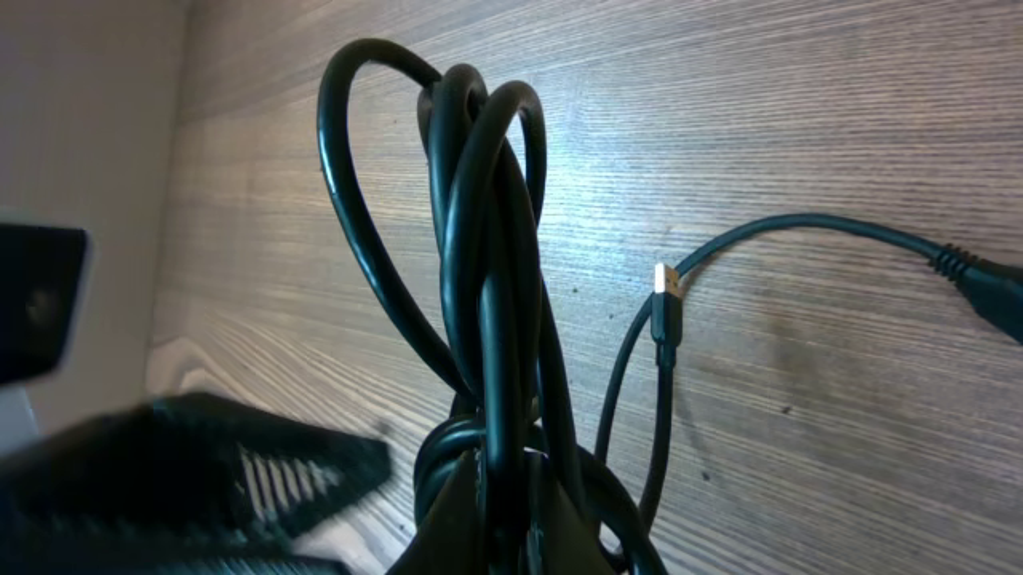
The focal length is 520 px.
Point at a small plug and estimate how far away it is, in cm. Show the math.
Pixel: (665, 313)
Edges: (666, 264), (666, 366)
Size in pixels = 366 - 264 = 102 px
Physical size: about 4.9 cm
Distance = focal length * physical size / size in pixels = 520 * 4.9 / 102 = 25.0 cm
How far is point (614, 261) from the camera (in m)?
0.28
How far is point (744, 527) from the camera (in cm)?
22.9
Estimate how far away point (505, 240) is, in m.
0.09
